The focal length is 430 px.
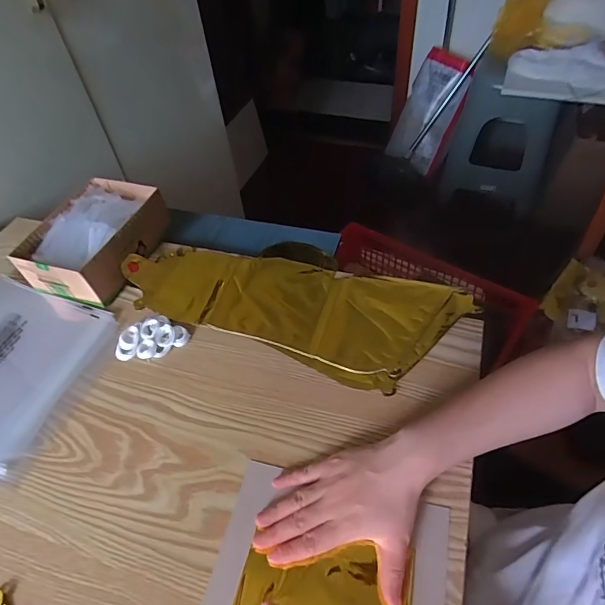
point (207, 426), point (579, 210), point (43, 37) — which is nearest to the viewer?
point (207, 426)

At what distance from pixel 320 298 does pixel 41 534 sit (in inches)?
15.34

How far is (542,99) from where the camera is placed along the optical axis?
164.7cm

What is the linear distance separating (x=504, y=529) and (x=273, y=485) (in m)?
0.28

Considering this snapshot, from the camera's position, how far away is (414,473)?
0.37m

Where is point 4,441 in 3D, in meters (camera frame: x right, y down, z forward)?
(-0.327, 0.153, 0.464)

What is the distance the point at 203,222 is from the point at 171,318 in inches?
8.88

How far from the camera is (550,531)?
0.44 meters

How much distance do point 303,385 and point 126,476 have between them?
0.676 ft

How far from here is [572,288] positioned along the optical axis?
901 millimetres

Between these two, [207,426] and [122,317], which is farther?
[122,317]

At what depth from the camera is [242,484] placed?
417mm

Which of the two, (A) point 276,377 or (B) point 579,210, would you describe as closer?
(A) point 276,377

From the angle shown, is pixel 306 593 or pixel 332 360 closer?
pixel 306 593

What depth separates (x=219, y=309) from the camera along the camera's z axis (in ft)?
1.85

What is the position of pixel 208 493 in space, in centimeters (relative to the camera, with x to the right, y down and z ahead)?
(-9.1, 18.6, 41.4)

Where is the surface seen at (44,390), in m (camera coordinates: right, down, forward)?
(-0.308, 0.105, 0.507)

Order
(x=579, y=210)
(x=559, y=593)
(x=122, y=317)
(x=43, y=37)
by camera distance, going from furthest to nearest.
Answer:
1. (x=579, y=210)
2. (x=43, y=37)
3. (x=122, y=317)
4. (x=559, y=593)

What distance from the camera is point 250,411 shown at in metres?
0.47

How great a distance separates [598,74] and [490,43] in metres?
0.47

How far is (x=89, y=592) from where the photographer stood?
36.9 centimetres

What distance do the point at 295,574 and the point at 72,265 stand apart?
0.44 meters

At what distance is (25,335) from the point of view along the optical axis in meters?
0.56
